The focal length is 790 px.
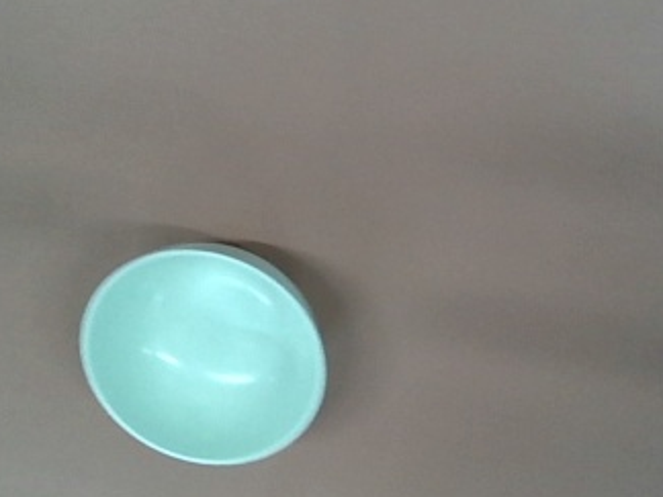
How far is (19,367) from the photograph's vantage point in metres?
0.517

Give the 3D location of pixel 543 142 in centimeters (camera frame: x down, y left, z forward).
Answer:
(-5.7, -11.3, 42.4)

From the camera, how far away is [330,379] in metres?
0.495

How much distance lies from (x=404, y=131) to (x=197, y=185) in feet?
0.398

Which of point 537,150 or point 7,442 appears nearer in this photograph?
point 537,150

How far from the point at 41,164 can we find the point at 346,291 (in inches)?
7.52

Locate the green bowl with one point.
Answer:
(203, 356)

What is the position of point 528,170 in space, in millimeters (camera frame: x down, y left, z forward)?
(-42, -107, 430)

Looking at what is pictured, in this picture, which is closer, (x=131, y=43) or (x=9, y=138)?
(x=131, y=43)

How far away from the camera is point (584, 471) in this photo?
19.66 inches

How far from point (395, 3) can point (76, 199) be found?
21.4cm

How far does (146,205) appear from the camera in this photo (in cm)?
46.4

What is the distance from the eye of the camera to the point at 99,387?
1.492 feet

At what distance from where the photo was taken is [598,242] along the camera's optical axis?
44.1cm

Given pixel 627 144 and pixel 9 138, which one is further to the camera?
pixel 9 138

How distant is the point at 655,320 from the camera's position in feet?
1.492

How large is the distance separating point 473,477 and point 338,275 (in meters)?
0.166

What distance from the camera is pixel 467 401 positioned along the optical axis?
490 millimetres
